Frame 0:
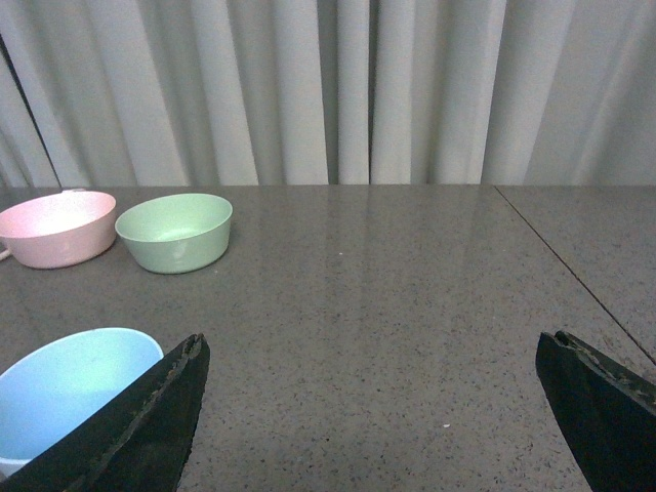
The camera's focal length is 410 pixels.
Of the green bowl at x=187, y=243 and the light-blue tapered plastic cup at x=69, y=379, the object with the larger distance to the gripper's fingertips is the green bowl.
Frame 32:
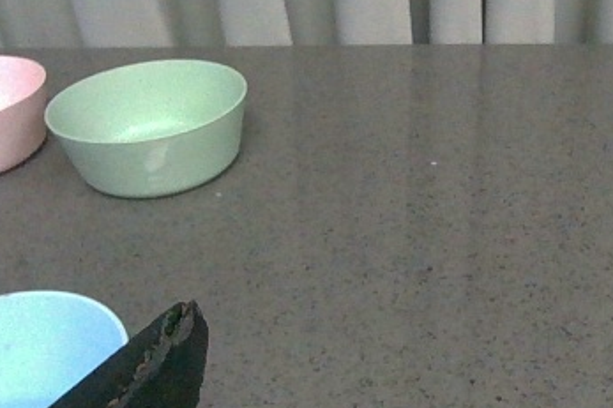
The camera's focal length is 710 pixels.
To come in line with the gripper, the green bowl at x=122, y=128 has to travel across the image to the right.
